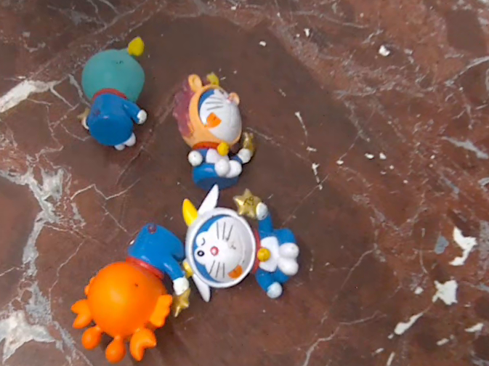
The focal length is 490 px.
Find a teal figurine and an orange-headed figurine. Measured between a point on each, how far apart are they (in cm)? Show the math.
Teal figurine: pixel (112, 76), depth ~ 22.8 cm
Orange-headed figurine: pixel (127, 303), depth ~ 17.8 cm
Difference across the image ~ 9.1 cm
Depth difference = 22.8 - 17.8 = 5.0 cm
Distance = sqrt(difference across the image**2 + depth difference**2) = sqrt(9.1**2 + 5.0**2) = 10.4 cm
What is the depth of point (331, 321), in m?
0.20
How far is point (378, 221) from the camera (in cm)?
21.9
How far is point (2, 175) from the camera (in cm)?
23.4
